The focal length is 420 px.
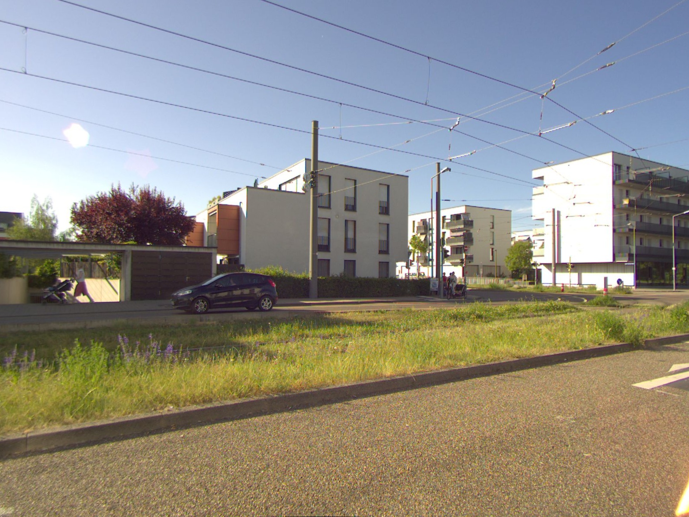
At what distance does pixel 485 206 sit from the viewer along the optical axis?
7947cm

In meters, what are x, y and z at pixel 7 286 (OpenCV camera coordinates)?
(-22.62, 1.78, 27.28)

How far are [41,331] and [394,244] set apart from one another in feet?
88.6

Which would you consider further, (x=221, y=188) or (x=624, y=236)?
(x=624, y=236)

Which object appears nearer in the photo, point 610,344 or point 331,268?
point 610,344

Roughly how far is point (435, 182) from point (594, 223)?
3317cm

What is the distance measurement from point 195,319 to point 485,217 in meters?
74.3

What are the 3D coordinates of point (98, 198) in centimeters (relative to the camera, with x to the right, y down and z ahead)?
(-1703, -399, 2848)

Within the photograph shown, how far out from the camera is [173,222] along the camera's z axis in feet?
90.7

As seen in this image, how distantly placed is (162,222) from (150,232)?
99 centimetres

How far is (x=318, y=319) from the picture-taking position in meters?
12.8

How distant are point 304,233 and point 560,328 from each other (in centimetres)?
2150

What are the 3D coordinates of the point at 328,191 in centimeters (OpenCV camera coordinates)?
(-115, -459, 3017)

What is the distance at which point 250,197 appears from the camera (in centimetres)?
2673

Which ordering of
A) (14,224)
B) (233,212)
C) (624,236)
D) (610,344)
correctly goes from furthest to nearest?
(624,236) → (14,224) → (233,212) → (610,344)

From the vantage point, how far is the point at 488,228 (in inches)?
3149

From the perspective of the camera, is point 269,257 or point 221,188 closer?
point 269,257

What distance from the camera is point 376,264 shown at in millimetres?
32584

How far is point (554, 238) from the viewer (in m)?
60.7

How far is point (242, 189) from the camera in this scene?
26.8 metres

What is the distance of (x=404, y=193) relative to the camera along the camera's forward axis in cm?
3436

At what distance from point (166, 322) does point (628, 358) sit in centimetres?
1040

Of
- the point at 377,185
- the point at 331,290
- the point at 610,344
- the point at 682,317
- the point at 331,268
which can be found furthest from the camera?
the point at 377,185
